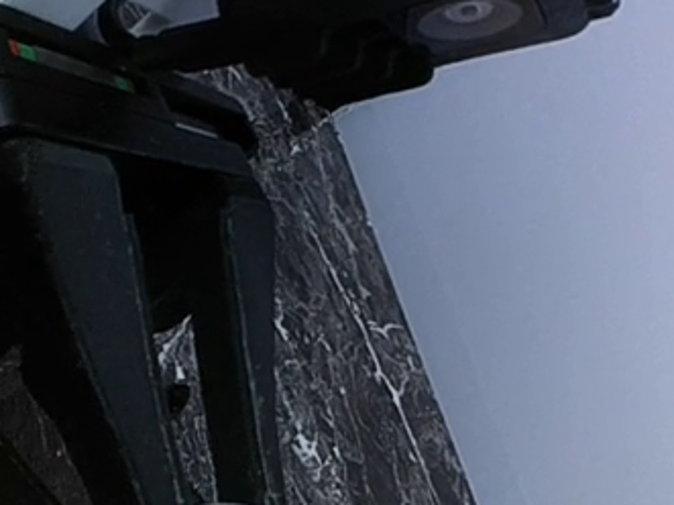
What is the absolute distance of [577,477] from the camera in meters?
0.611

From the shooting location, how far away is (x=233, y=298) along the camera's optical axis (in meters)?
0.121

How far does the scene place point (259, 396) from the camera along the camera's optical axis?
12.0cm

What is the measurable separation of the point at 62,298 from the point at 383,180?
724 mm

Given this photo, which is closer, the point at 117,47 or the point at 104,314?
the point at 104,314

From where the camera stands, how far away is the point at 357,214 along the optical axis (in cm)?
73.5

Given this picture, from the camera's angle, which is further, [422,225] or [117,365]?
[422,225]

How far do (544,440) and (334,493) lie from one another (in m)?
0.277

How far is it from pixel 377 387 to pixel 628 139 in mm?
353

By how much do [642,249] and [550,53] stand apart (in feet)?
0.801

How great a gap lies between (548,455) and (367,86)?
60.2 centimetres

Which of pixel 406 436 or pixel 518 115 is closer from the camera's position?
pixel 406 436

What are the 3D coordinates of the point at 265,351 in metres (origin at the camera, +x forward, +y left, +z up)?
(0.126, 0.013, -0.018)

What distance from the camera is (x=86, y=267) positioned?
0.089 meters

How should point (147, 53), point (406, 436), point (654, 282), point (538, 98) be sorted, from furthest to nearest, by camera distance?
1. point (538, 98)
2. point (654, 282)
3. point (406, 436)
4. point (147, 53)

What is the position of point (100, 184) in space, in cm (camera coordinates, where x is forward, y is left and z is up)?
(9.5, 3.3, 1.0)

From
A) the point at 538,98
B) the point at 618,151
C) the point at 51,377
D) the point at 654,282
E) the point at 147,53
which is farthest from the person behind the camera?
the point at 538,98

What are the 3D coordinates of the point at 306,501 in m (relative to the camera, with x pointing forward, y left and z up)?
(0.420, 0.022, -0.156)

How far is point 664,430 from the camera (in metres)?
0.577

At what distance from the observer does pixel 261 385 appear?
121 mm

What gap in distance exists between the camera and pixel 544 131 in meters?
0.706

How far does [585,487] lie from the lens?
23.81 inches

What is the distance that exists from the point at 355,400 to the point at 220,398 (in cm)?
42.9
